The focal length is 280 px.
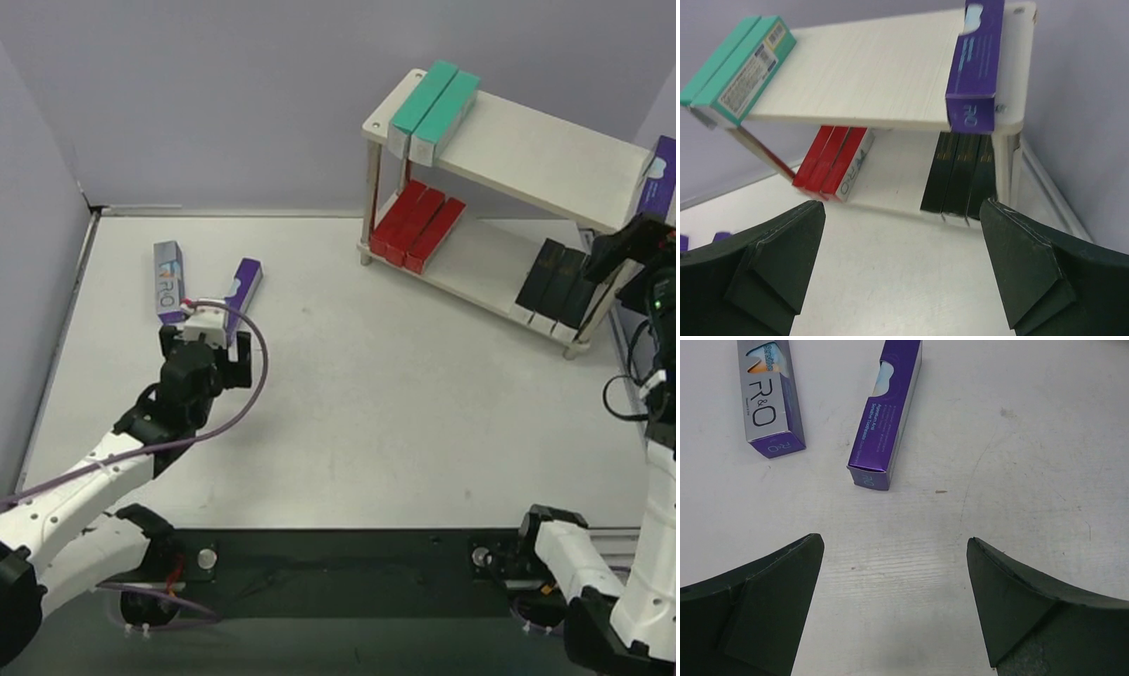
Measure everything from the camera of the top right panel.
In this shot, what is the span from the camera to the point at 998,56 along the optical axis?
0.228 metres

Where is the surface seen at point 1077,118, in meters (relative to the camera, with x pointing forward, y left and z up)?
(0.446, -0.285, 0.079)

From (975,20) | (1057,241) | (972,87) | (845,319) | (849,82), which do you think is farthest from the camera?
(845,319)

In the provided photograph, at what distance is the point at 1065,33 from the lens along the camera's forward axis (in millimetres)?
403

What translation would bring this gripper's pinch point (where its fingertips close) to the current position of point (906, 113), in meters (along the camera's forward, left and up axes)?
(0.141, -0.006, 0.075)

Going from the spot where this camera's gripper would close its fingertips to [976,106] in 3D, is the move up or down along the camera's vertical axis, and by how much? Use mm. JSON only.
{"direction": "up", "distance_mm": 68}

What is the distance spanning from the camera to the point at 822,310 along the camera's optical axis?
55.6cm

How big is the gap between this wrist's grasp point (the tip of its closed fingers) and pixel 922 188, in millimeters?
418

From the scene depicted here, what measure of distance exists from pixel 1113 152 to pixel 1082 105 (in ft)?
0.278

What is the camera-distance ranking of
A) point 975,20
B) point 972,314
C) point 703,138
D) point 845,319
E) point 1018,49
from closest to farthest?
point 975,20 < point 1018,49 < point 972,314 < point 845,319 < point 703,138

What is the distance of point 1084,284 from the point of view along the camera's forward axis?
65 millimetres

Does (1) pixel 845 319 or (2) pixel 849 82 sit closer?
(2) pixel 849 82

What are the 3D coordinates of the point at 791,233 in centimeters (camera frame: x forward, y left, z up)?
(11.0, 4.5, -2.7)

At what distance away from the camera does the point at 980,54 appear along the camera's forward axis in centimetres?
23.5

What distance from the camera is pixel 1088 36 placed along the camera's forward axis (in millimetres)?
363

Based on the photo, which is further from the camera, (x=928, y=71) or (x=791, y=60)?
(x=791, y=60)

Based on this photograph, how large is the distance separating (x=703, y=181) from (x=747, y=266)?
92.1 centimetres

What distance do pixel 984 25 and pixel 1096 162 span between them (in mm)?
322

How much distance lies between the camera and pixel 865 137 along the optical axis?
2.084ft

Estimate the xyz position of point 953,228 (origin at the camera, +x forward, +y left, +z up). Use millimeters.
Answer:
(568, -105, -127)

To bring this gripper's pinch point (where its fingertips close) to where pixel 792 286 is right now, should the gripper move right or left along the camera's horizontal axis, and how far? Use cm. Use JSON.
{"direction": "left", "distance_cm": 4.2}

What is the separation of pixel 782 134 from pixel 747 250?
73.0 centimetres

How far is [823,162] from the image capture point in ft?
2.008

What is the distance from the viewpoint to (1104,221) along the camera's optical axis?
0.471m

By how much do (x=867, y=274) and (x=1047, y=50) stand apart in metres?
0.535

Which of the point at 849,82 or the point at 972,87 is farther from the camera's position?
the point at 849,82

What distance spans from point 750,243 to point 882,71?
29.5cm
